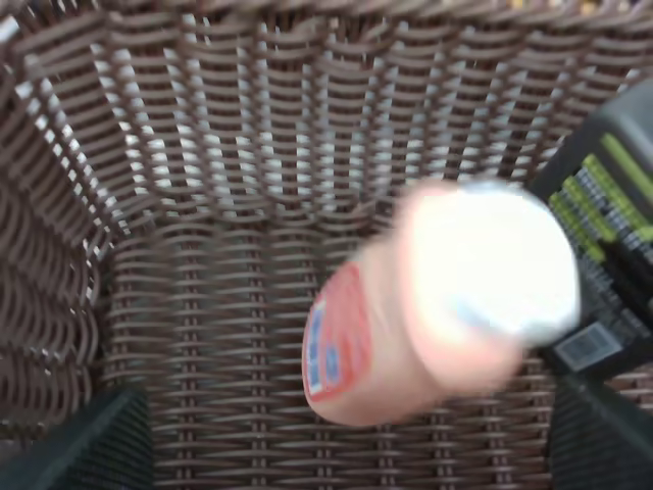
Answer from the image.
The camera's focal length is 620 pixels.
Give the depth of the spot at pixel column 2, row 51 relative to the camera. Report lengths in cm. 18.6
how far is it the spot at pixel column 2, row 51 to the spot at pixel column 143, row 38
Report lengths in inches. 1.6
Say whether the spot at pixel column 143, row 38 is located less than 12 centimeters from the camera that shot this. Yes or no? No
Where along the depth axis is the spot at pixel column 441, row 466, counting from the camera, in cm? 23.6
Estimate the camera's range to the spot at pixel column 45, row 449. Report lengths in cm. 9.2
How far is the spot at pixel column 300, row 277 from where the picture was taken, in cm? 25.9
